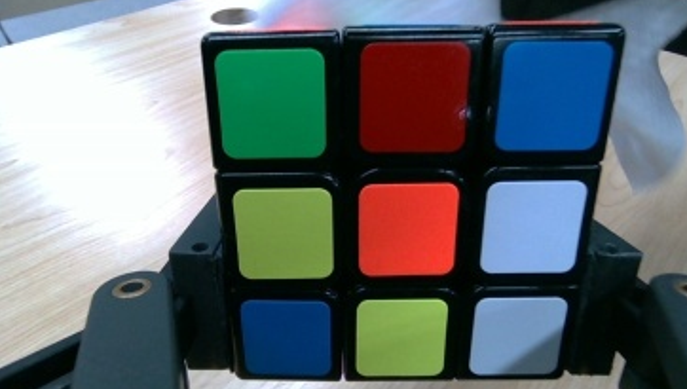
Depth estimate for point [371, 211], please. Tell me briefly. 7.0 cm.
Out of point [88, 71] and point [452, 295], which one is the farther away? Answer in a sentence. Point [88, 71] is more distant.
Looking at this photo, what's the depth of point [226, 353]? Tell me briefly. Estimated at 7.7 cm.
